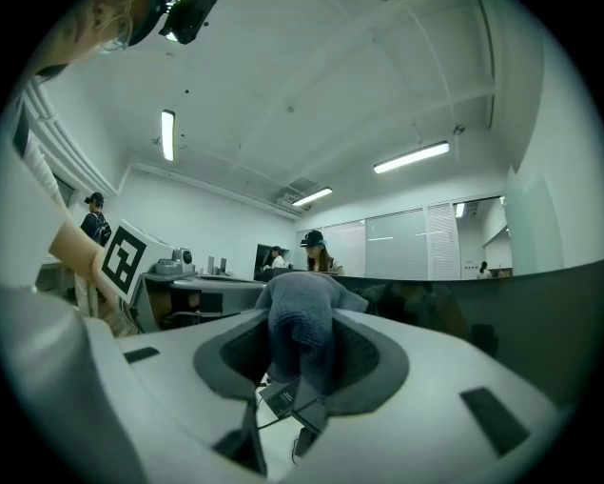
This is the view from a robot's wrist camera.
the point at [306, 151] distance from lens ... 8.9 ft
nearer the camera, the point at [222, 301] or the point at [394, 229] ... the point at [222, 301]
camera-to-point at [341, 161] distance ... 9.6 ft
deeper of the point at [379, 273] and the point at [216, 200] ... the point at [216, 200]
